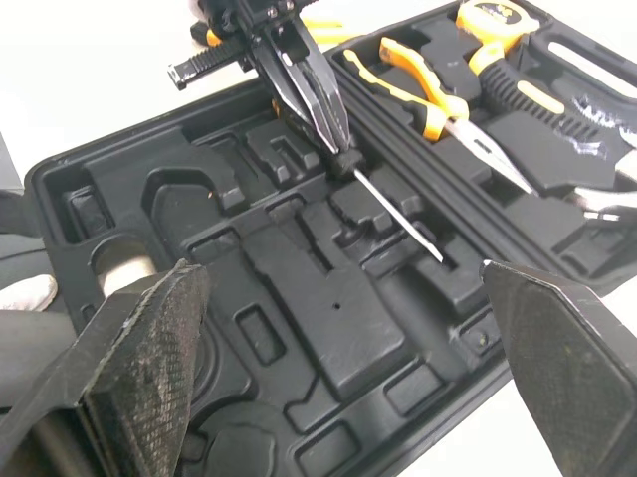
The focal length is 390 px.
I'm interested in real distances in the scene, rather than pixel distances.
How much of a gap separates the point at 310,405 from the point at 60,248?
0.460 ft

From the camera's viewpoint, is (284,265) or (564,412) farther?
(284,265)

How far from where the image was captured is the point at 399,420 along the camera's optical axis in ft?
0.548

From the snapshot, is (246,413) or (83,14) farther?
(83,14)

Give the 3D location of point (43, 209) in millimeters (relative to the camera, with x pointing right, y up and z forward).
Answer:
(-142, 16, 200)

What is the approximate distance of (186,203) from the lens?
22.6 centimetres

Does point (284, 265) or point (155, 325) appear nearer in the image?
point (155, 325)

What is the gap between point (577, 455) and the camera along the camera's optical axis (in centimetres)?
6.5

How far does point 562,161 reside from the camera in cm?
22.9

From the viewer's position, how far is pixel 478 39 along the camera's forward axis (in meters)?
0.294

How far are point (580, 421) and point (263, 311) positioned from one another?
0.144 m

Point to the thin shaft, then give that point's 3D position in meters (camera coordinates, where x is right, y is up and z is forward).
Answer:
(398,218), at (0.043, 0.012, 0.211)

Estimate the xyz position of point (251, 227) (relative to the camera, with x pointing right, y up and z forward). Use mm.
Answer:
(-38, 8, 218)

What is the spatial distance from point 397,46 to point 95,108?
0.225 metres

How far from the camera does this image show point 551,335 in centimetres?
7.1

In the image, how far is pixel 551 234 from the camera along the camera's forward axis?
20.2 cm

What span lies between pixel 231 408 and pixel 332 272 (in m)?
0.076

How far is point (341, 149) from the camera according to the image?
231mm
